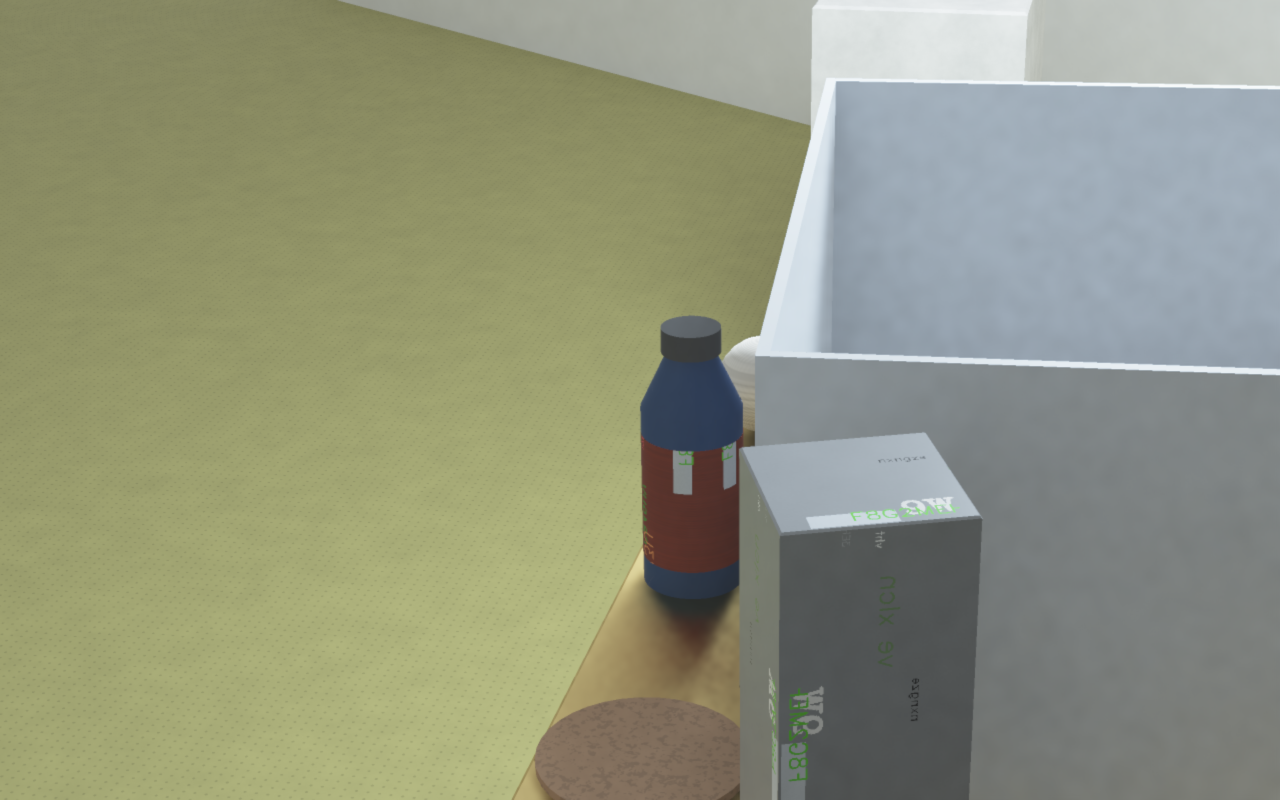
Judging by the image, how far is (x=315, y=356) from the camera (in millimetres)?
3493

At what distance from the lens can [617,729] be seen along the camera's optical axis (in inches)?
38.27

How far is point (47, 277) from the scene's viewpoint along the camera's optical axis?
3865 mm

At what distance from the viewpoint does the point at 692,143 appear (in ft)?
14.926

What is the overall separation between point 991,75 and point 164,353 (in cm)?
143.6

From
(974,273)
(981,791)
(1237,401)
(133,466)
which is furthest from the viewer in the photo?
(133,466)

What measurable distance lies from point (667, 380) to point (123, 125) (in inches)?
154.66

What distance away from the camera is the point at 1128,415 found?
795mm

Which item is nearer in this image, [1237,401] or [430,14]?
[1237,401]

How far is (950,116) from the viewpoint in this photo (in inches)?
45.78

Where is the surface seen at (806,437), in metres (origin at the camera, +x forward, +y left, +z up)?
(0.817, -0.063, -0.014)

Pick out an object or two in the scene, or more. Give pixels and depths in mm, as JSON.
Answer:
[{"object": "coaster", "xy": [640, 752], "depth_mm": 954}]

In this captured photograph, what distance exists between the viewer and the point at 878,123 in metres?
1.170

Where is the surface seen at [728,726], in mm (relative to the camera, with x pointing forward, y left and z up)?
(972, -40, -147)

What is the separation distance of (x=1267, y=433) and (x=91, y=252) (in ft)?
11.290

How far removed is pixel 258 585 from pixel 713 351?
182.0cm

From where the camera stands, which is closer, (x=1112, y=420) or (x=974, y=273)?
(x=1112, y=420)

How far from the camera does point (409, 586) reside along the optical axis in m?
2.765
